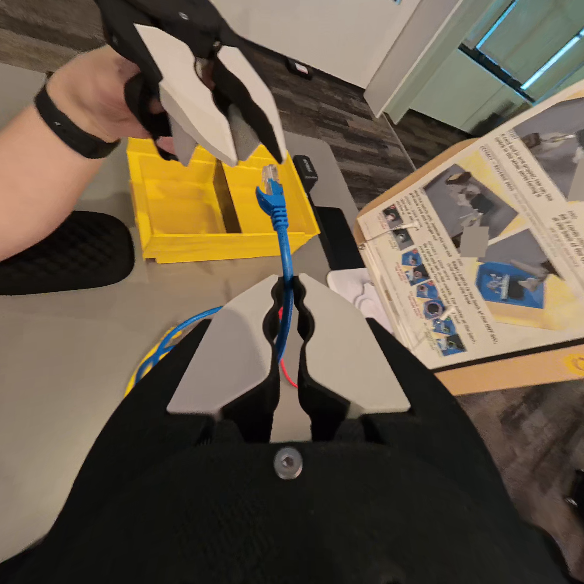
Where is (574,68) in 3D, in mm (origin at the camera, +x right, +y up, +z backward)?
(4251, 3363, -3688)

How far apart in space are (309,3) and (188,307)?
121.66 inches

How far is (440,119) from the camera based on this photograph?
375.9 cm

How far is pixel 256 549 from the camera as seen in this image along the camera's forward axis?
0.130 ft

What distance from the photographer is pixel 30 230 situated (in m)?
0.28

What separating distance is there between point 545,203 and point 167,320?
1.770 ft

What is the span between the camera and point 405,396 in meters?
0.07

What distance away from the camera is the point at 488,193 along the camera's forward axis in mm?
339

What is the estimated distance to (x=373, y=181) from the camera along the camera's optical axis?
2291mm

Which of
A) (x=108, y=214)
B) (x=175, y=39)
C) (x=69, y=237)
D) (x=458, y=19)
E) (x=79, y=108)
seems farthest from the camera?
(x=458, y=19)

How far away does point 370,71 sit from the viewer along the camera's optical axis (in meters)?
2.80

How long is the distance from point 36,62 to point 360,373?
218.9 cm

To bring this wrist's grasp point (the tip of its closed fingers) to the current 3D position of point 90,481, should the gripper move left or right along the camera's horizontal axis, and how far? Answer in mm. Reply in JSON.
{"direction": "left", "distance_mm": 40}

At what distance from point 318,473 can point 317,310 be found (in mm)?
60

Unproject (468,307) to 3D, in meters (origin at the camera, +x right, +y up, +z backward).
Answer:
(0.252, -0.023, -0.349)

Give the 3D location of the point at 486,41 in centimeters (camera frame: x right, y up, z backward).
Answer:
(237.2, 304.6, -298.3)

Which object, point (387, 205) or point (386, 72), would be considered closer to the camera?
point (387, 205)

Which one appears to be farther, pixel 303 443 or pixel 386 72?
pixel 386 72

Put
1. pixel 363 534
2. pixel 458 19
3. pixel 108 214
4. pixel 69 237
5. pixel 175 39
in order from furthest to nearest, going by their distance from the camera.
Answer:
pixel 458 19 → pixel 108 214 → pixel 69 237 → pixel 175 39 → pixel 363 534

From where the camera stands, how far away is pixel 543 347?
299 mm

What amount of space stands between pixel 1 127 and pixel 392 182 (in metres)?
2.64

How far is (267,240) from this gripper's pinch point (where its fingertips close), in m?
0.30

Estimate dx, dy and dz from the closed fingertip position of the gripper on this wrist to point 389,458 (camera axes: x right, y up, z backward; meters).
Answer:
(0.022, -0.041, 0.094)

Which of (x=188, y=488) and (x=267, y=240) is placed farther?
(x=267, y=240)

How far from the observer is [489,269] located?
0.34 meters

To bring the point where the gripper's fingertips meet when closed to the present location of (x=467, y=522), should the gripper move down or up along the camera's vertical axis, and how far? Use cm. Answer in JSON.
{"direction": "down", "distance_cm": 4.7}

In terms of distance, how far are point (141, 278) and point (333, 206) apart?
507mm
